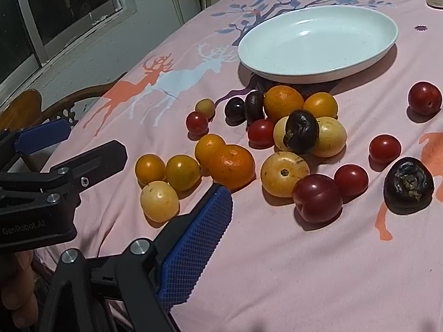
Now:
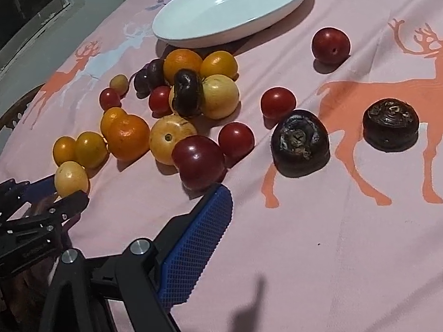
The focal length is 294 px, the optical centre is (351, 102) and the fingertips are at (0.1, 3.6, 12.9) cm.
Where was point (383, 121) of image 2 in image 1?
out of view
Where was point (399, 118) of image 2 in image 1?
out of view
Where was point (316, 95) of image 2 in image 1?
[418, 144]
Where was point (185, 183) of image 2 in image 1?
[305, 217]
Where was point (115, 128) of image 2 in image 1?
[219, 156]
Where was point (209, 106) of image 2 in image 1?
[322, 147]
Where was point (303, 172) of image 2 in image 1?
[411, 211]
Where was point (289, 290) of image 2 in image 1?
[404, 308]
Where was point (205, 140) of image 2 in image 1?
[326, 180]
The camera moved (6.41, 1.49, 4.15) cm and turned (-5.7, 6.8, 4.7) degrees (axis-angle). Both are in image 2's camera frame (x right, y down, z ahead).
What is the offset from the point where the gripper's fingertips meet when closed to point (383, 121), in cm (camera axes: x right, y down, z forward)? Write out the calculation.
Same point in image 1: out of view, so can't triangulate
Depth by eye ~ 21.5 cm
Right of the camera = (x - centre x) * depth / focal length = (383 - 351) * 21.5 / 294 = 2.3 cm
Down from the camera = (y - centre y) * depth / focal length = (121 - 102) * 21.5 / 294 = 1.4 cm
Offset = (right, down, depth) - fingertips = (2.3, 1.4, 21.5) - (0.1, 3.6, 12.9) = (2.2, -2.2, 8.6) cm
Between the fingers? no
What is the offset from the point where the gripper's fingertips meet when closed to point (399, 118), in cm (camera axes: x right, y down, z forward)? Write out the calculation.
Same point in image 1: out of view, so can't triangulate
Depth by eye ~ 21.5 cm
Right of the camera = (x - centre x) * depth / focal length = (399 - 351) * 21.5 / 294 = 3.5 cm
Down from the camera = (y - centre y) * depth / focal length = (118 - 102) * 21.5 / 294 = 1.2 cm
Offset = (right, down, depth) - fingertips = (3.5, 1.2, 21.5) - (0.1, 3.6, 12.9) = (3.4, -2.4, 8.6) cm
Between the fingers? no
